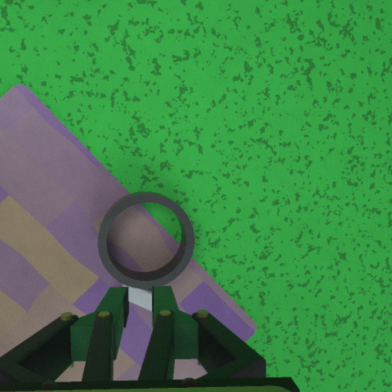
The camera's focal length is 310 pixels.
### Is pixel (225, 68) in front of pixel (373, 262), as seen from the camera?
yes

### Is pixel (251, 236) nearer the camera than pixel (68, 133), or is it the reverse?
pixel (68, 133)

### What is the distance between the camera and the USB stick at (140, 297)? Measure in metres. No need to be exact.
0.31 metres

